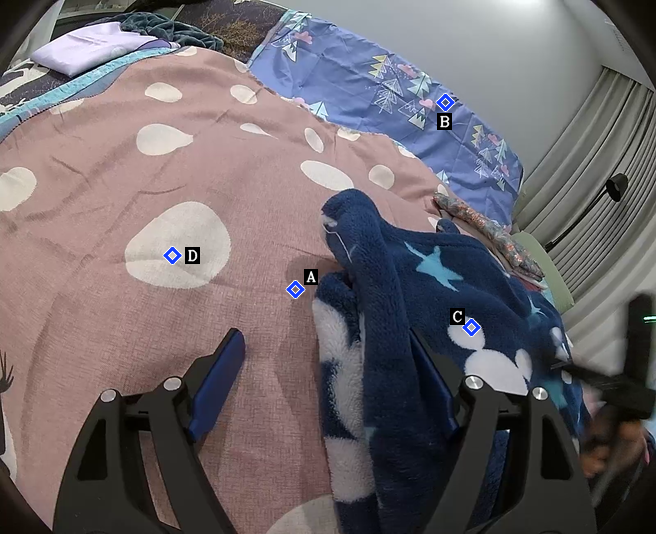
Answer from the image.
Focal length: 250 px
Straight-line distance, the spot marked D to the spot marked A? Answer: The actual distance between the spot marked D and the spot marked A is close to 0.073 metres.
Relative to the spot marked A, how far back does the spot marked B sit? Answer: The front-to-back separation from the spot marked A back to the spot marked B is 0.719 metres.
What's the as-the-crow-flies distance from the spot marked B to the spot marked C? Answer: A string stretched from the spot marked B to the spot marked C would measure 1.161 metres.
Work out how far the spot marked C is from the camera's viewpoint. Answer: The picture puts the spot marked C at a depth of 0.131 metres.
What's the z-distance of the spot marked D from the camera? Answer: In this image, the depth of the spot marked D is roughly 0.120 metres.
